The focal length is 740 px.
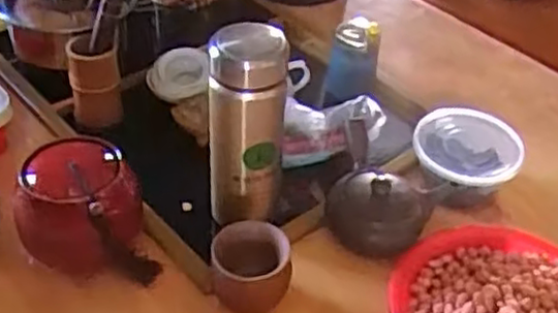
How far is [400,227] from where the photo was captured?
2.198ft

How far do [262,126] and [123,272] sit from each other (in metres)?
0.18

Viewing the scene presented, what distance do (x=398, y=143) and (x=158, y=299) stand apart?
1.037ft

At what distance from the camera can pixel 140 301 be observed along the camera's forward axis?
649 millimetres

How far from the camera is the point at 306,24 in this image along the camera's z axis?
958 mm

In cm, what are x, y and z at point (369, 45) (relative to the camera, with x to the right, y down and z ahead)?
(10.1, -12.3, 81.4)

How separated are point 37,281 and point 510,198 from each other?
0.46 metres

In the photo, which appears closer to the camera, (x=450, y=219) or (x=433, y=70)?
(x=450, y=219)

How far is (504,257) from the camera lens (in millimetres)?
670

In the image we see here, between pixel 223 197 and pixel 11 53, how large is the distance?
1.153ft

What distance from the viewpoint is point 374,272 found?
67.4 centimetres

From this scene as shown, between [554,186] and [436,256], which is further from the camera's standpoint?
[554,186]

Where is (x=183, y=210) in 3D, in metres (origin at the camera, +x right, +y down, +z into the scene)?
(-0.094, 0.053, 0.732)

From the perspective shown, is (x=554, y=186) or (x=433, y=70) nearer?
(x=554, y=186)

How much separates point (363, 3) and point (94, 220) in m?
0.48

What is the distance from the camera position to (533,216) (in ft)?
2.41

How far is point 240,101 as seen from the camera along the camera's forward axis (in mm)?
614

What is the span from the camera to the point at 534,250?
68.0cm

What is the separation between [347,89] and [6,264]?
395 millimetres

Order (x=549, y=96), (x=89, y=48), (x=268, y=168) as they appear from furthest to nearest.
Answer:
(x=549, y=96) > (x=89, y=48) > (x=268, y=168)

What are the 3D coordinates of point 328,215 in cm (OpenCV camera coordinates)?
(4.6, 5.5, 68.5)

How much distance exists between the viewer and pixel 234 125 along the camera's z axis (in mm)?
630

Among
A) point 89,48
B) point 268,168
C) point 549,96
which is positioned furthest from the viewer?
point 549,96
